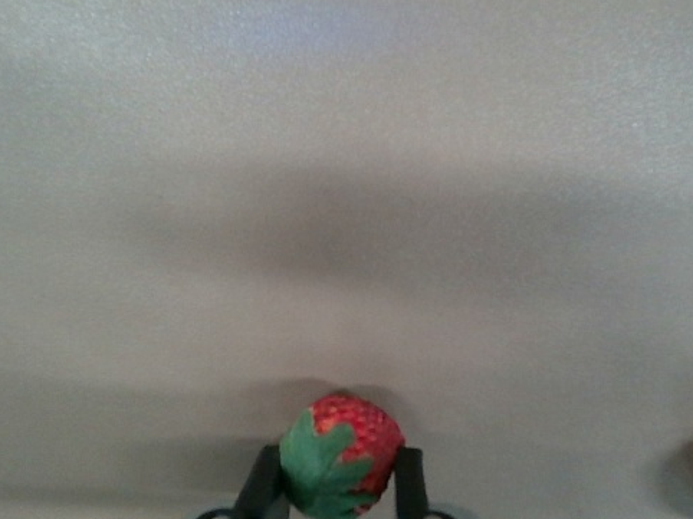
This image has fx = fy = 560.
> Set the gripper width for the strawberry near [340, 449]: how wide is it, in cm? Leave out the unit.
2.9
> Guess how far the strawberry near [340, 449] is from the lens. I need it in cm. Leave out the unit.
13.9
